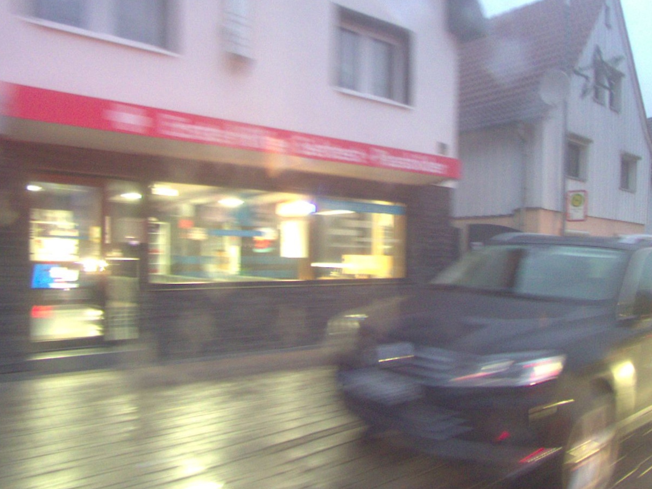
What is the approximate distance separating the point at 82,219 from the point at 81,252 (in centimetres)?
41

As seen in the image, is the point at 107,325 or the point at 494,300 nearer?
the point at 494,300

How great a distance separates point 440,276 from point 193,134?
127 inches

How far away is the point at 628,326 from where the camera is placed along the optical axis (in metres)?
3.45

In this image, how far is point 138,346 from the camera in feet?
22.4

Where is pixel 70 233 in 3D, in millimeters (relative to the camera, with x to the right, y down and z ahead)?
(-3247, -135, 6714)

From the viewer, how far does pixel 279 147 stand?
687 cm

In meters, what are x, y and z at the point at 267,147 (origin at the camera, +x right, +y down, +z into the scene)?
(-0.75, -1.17, 6.79)

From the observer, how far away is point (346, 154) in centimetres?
754

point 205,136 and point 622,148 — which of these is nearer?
point 205,136

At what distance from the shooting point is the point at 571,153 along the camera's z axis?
50.9ft

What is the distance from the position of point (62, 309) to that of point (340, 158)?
410cm

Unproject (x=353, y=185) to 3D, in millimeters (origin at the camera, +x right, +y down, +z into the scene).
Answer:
(438, -933, 8838)

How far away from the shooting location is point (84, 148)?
6.44 meters

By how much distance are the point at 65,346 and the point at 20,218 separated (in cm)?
165

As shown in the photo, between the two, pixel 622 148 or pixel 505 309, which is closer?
pixel 505 309

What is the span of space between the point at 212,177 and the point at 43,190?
6.88ft

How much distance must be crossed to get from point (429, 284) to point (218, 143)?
3253 millimetres

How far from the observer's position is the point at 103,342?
22.6 ft

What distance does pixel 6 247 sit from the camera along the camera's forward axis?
19.4ft

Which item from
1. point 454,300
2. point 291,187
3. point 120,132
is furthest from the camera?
point 291,187

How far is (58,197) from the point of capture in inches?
263

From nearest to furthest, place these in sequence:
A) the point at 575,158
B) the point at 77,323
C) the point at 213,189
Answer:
1. the point at 77,323
2. the point at 213,189
3. the point at 575,158
